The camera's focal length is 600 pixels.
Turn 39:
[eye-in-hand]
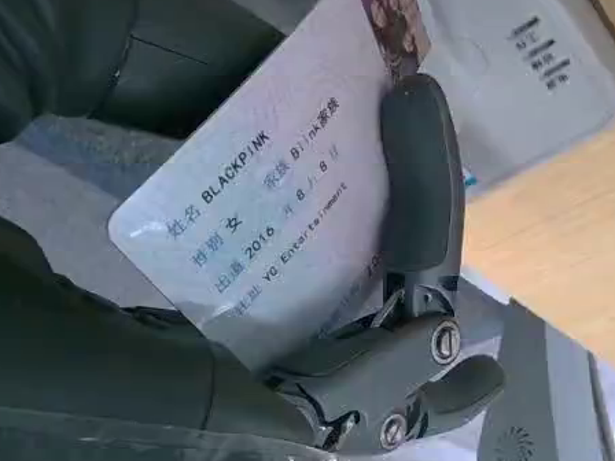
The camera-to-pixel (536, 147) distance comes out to 17 cm.
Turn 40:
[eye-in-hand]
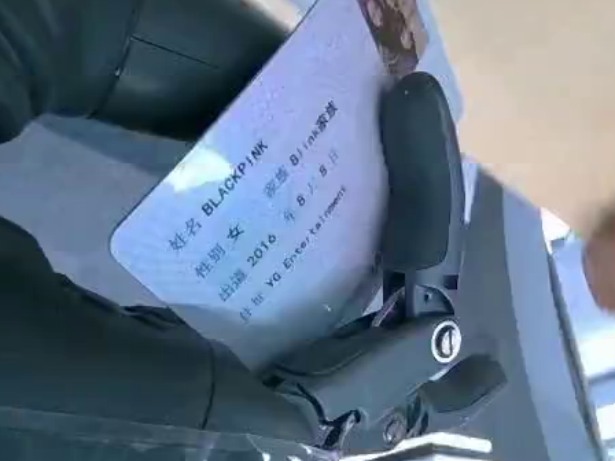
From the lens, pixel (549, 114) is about 30 cm away.
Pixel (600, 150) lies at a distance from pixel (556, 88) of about 6 cm.
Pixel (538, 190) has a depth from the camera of 36 cm.
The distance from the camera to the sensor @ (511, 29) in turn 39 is 14 cm.
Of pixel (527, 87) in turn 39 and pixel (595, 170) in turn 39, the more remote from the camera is pixel (595, 170) in turn 39.
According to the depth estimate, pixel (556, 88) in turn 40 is 28 cm from the camera.
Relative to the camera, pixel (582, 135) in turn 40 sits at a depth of 31 cm.
